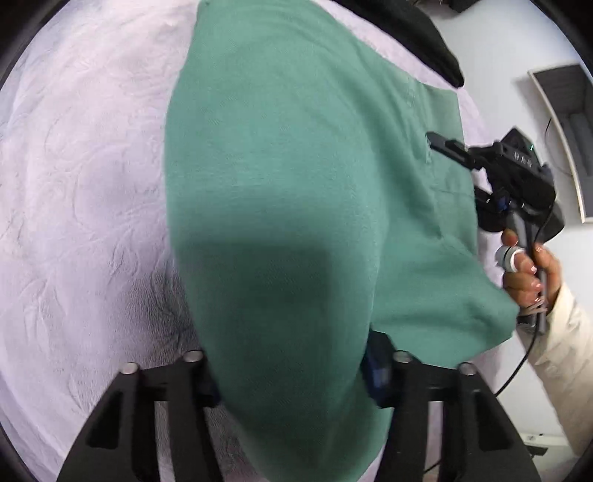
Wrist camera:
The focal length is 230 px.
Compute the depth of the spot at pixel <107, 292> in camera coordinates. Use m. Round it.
0.09 m
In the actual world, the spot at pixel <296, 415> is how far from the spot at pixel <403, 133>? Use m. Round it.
0.19 m
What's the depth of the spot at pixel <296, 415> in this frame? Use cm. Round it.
8 cm
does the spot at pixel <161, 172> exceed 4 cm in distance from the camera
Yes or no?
Yes
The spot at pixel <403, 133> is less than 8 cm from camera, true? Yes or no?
No
